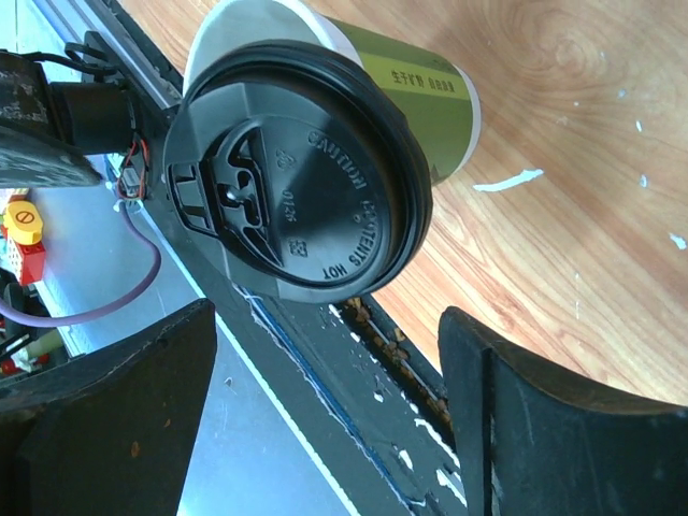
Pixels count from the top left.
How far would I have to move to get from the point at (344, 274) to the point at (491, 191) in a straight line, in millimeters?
108 mm
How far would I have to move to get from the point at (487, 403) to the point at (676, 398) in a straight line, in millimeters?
145 mm
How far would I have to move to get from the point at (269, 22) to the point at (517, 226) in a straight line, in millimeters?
140 mm
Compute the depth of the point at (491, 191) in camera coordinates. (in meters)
0.220 m
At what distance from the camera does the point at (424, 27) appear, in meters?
0.222 m
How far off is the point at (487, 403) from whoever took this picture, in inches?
3.7 in
